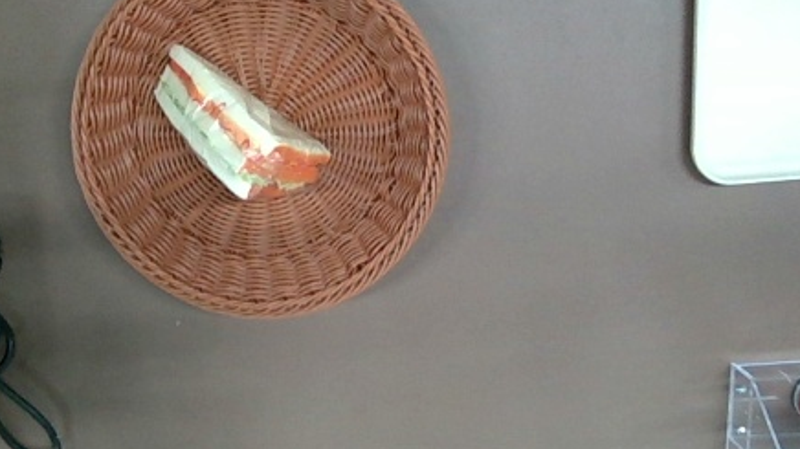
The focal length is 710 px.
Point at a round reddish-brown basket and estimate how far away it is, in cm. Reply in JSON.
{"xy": [349, 215], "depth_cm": 60.3}
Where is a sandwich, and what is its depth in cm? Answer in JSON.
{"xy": [235, 131], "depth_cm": 49.1}
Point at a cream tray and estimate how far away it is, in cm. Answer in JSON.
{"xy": [789, 30], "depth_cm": 58.1}
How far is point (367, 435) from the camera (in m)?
0.663
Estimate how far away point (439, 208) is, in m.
0.617
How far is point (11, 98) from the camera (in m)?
0.598
